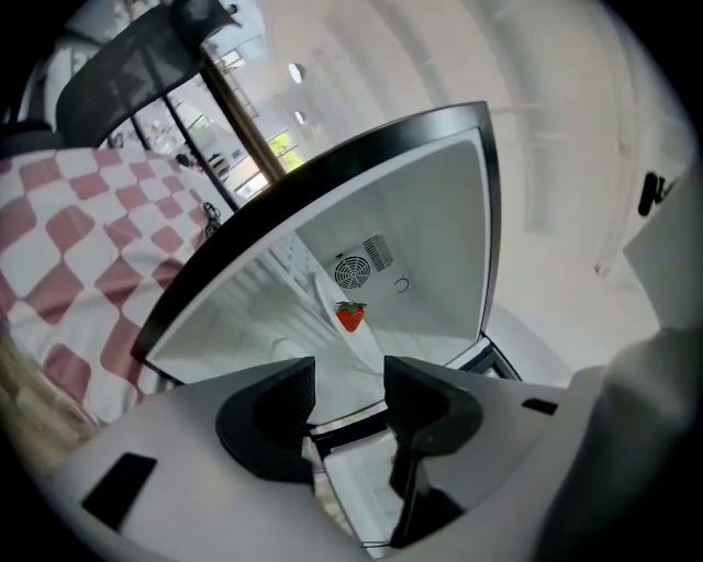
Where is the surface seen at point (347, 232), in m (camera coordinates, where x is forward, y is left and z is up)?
(0.315, 0.006, 0.089)

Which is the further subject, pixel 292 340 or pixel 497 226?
pixel 292 340

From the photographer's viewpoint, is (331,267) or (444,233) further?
(331,267)

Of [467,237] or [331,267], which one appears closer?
[467,237]

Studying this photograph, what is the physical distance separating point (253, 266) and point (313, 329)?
227mm

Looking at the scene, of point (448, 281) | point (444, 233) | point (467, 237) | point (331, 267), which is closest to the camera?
point (467, 237)

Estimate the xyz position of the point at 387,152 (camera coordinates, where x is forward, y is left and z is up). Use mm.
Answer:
(83, -22, 75)

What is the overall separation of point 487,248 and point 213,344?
40.2cm

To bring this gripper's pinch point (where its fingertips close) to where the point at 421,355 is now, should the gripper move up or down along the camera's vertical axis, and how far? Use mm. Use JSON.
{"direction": "down", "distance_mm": 115}

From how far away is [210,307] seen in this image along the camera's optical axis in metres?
0.243

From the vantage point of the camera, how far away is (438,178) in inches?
5.87

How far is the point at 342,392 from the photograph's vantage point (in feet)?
1.141

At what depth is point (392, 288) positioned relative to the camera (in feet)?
1.377

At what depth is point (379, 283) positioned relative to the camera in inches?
15.82

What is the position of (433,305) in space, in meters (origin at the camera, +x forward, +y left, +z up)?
(0.386, -0.206, -0.070)

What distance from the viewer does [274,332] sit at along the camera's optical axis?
37.6 cm

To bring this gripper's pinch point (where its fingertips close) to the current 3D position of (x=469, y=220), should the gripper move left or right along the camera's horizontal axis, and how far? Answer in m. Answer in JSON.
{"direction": "right", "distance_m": 0.117}

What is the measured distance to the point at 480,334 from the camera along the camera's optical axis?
27.7 cm

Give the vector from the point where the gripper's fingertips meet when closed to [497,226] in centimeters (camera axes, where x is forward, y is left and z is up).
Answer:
(2.4, -14.3, 10.6)

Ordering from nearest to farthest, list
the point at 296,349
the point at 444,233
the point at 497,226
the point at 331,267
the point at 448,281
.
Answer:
the point at 497,226 < the point at 444,233 < the point at 448,281 < the point at 331,267 < the point at 296,349

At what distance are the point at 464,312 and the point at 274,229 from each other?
12.58 inches

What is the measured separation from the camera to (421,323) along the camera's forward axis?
1.232 ft

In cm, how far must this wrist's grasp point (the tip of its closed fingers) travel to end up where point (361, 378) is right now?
30.3

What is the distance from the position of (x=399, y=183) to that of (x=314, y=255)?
7.83 inches

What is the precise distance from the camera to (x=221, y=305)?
27.2cm

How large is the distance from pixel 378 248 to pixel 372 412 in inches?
13.80

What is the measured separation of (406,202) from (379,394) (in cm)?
37.6
